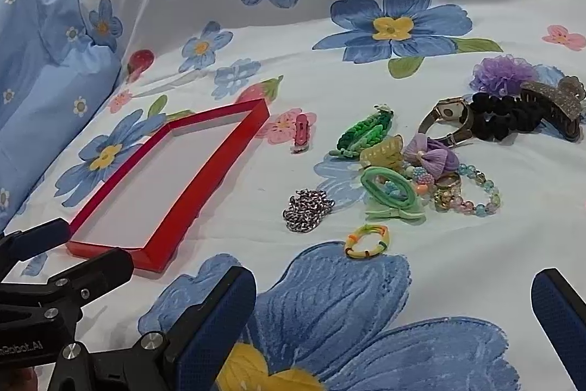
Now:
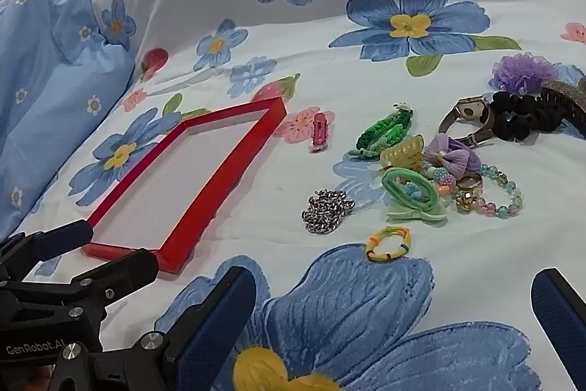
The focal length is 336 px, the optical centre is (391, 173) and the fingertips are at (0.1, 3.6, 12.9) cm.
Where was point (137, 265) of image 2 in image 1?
[111, 264]
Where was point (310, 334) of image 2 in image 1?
[289, 329]
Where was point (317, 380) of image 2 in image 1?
[296, 375]
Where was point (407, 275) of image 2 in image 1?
[384, 271]
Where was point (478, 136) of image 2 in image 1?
[457, 136]
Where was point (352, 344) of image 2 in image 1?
[330, 339]
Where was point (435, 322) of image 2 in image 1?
[412, 317]
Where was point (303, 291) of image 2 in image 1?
[283, 288]
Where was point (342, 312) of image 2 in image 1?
[320, 308]
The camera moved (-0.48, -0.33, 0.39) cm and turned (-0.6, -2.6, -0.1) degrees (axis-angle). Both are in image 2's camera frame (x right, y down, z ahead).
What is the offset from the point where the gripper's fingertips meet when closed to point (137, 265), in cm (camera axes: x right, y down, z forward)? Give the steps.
In image 1: (111, 264)
Lens distortion: too large to triangulate
Estimated depth ≈ 12.8 cm
Right of the camera ≈ -12.8 cm
Down from the camera ≈ 4.6 cm
Offset = (right, down, depth) − fingertips = (-12.8, 4.6, 12.8) − (0.1, 3.6, 12.9) = (-12.9, 1.0, -0.1) cm
Between the fingers? no
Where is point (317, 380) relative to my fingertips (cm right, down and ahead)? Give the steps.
In image 1: (296, 375)
Lens distortion: large, but it mostly cancels out here
With the camera's turn undone = (296, 375) rotated by (0.6, 2.6, 0.1) degrees = (312, 368)
Disparity in y = 368 − 380 = -12 px
Pixels from centre = 368 − 173 = 195 px
Depth = (focal length × move down − pixels from centre × move ahead) ÷ disparity = (336 × (-0.33) − 195 × 0.39) ÷ (-12) = (-110.88 − 76.05) ÷ (-12) = -186.93 ÷ (-12) = 15.6 cm
Right of the camera ≈ -4.1 cm
Down from the camera ≈ 11.5 cm
Offset = (right, down, depth) − fingertips = (-4.1, 11.5, 15.6) − (0.1, 3.6, 12.9) = (-4.2, 7.9, 2.7) cm
Between the fingers? no
